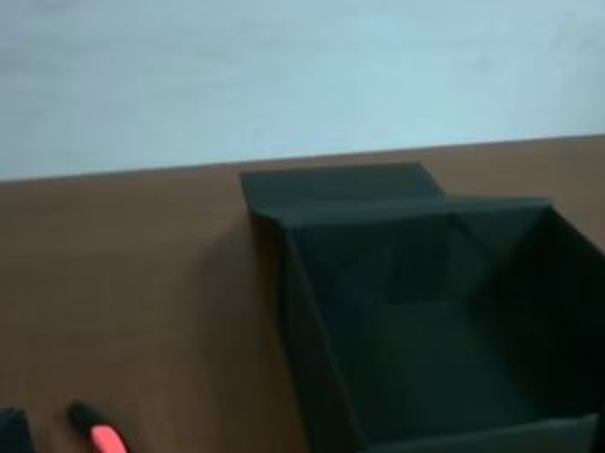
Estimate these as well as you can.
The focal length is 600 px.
Operator: The spot at pixel (211,170) — depth? Report lengths in centimeters.
Robot: approximately 63.7 centimetres
Operator: The spot at pixel (66,8) — depth? Report lengths in centimeters.
Robot: approximately 54.0 centimetres
Operator: The spot at pixel (578,322) — depth? Report lengths in centimeters.
Robot: approximately 39.3 centimetres
Operator: The spot at pixel (139,271) — depth? Report lengths in centimeters.
Robot: approximately 47.6 centimetres
Operator: The spot at pixel (154,187) — depth? Report lengths in centimeters.
Robot: approximately 60.3 centimetres
Operator: The spot at pixel (456,404) — depth? Report lengths in centimeters.
Robot: approximately 36.3 centimetres
